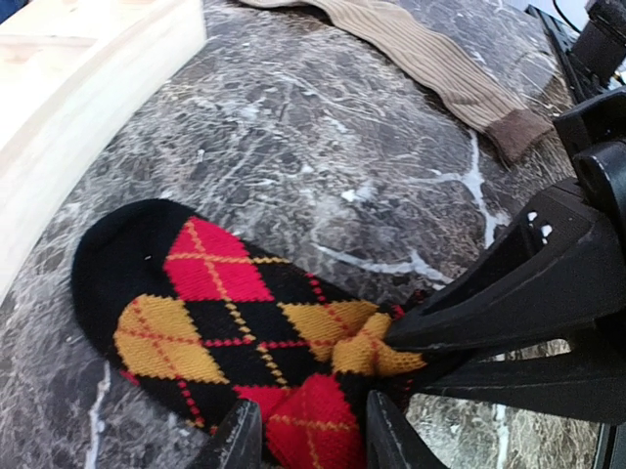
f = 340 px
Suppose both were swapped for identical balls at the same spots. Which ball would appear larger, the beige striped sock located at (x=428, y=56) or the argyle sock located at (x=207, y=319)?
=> the argyle sock
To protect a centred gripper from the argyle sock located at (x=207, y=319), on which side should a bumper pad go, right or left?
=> left
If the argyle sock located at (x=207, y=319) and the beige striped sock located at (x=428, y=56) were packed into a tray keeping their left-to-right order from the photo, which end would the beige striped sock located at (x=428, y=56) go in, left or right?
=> right
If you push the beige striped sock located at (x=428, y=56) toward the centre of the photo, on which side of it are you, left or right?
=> right
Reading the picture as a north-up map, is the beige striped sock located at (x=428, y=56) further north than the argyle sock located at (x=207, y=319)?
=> yes
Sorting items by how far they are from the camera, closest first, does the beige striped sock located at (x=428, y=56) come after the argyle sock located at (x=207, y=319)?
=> yes
